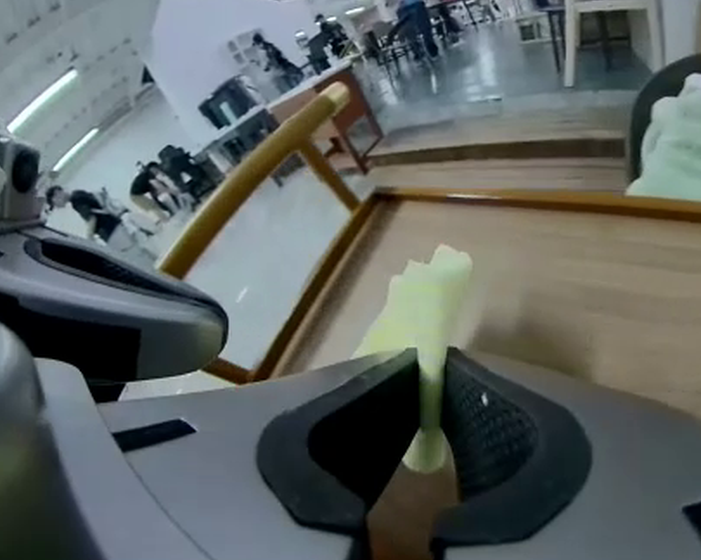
Estimate the distance between the camera and the spot at [225, 33]. Answer in inches.
Answer:
128.2 inches from the camera.
From the camera's point of view, is the spot at [248, 339] or the spot at [234, 30] farther away?
Answer:
My answer is the spot at [234, 30].
Where along the depth axis is the spot at [585, 35], counting from the camera, in inches?
Answer:
The depth is 34.2 inches.
Measure how much further back the spot at [494, 140] is relative to the spot at [514, 324]. Answer in inches.
Answer:
Estimated 33.5 inches.
Could you estimate how far the spot at [558, 7] is from the camera, in inches?
Answer:
Its depth is about 25.5 inches.
How long would a straight line from the spot at [234, 30] to the spot at [248, 339] be, in inches?
Answer:
I get 196.3 inches.
